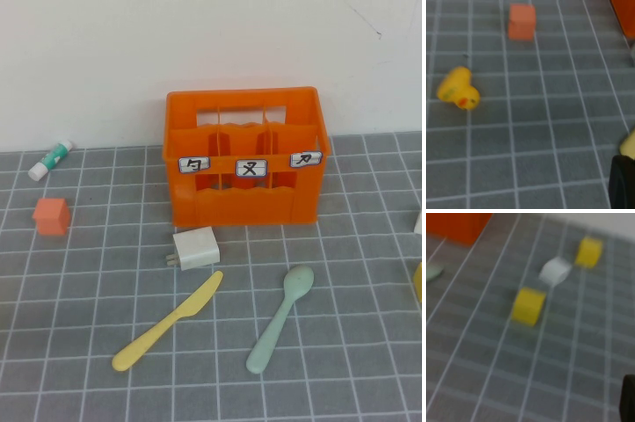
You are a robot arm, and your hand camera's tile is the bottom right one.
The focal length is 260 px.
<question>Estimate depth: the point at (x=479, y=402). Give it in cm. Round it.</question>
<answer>I'd estimate 30 centimeters.</answer>
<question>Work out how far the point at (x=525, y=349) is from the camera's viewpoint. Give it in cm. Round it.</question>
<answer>Approximately 35 centimeters.</answer>
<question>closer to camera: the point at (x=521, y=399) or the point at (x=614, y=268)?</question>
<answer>That would be the point at (x=521, y=399).</answer>
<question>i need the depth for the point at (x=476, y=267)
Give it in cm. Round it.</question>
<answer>Depth: 43 centimeters.</answer>
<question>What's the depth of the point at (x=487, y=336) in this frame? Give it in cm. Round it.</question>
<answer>About 35 centimeters.</answer>
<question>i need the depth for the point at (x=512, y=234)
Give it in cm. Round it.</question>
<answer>Somewhere near 51 centimeters.</answer>
